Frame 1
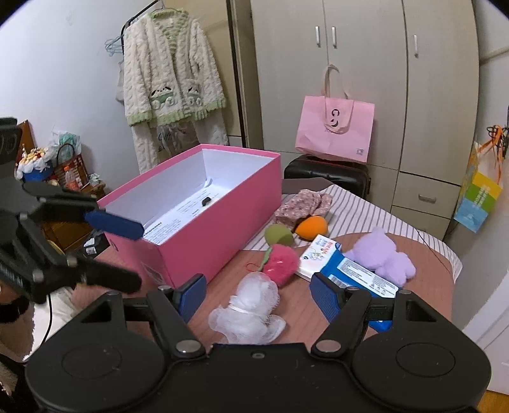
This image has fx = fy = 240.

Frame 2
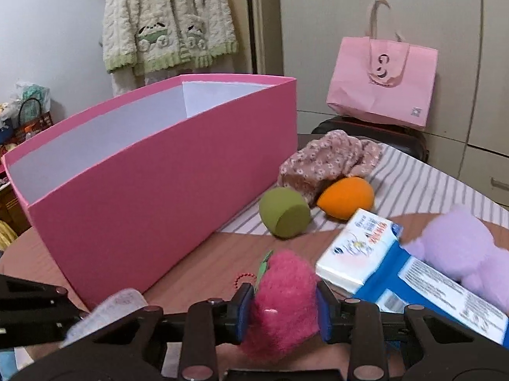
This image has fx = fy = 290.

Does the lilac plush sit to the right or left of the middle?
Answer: Right.
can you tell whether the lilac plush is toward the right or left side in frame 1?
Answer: Right.
